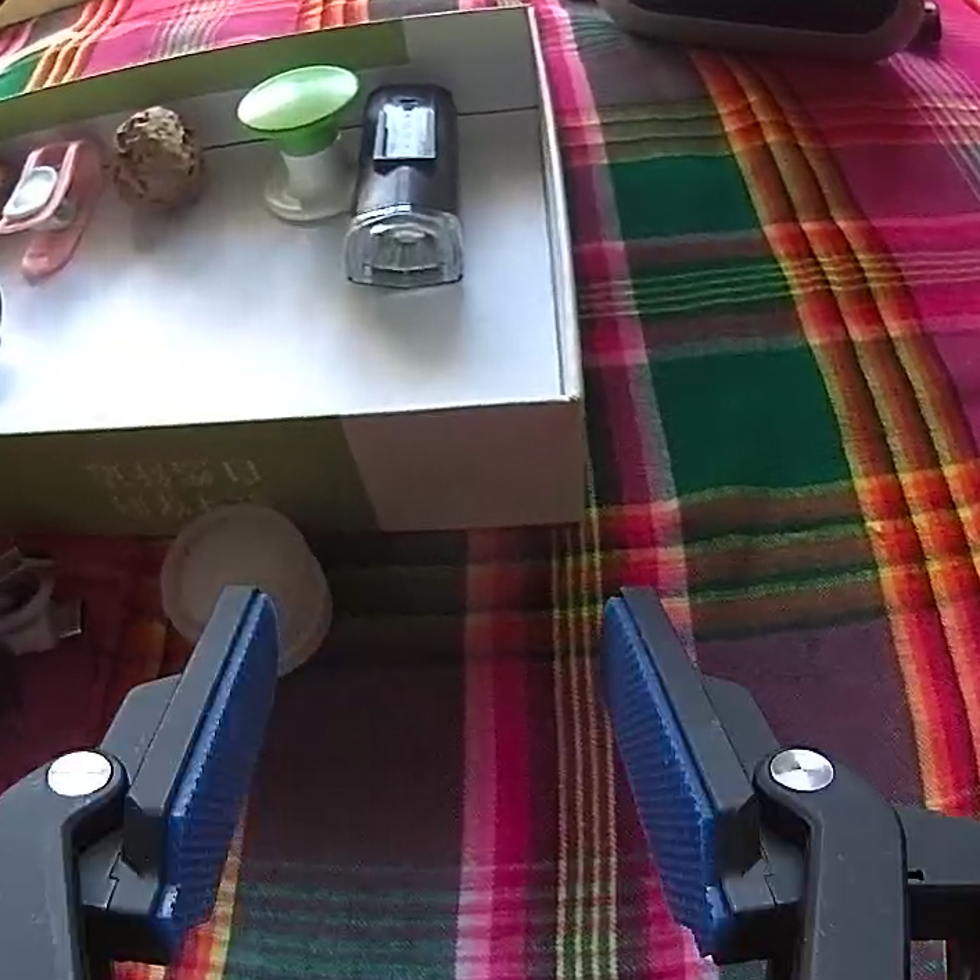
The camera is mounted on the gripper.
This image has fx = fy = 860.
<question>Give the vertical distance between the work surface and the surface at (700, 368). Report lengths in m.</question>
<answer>approx. 0.000 m</answer>
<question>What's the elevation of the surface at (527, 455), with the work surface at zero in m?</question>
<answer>approx. 0.024 m</answer>
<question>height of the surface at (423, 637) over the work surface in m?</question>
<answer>approx. 0.000 m</answer>
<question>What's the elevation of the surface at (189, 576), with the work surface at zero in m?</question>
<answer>approx. 0.017 m</answer>
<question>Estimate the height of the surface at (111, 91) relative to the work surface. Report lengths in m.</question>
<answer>approx. 0.030 m</answer>
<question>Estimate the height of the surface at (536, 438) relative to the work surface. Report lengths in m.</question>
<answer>approx. 0.028 m</answer>
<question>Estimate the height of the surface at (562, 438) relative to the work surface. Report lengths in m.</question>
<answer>approx. 0.027 m</answer>
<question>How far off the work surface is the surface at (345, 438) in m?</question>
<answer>approx. 0.032 m</answer>
